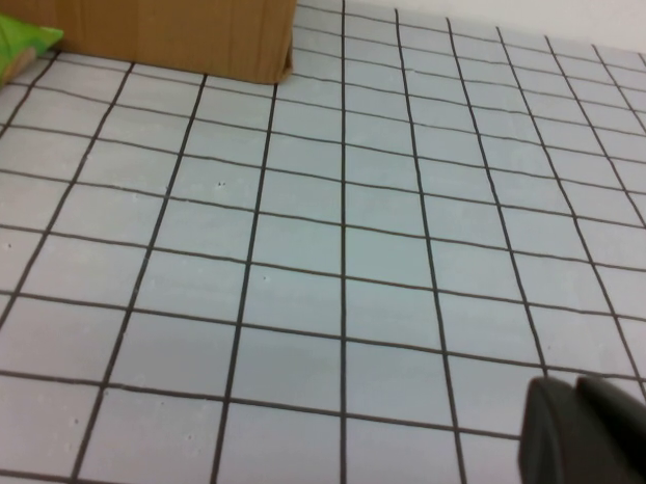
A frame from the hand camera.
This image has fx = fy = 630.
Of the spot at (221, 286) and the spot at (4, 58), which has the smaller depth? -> Should be the spot at (221, 286).
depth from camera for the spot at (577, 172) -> Its depth is about 0.415 m.
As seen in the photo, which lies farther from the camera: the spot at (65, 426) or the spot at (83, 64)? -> The spot at (83, 64) is the farther one.
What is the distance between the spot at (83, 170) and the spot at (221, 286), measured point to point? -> ~0.103 m
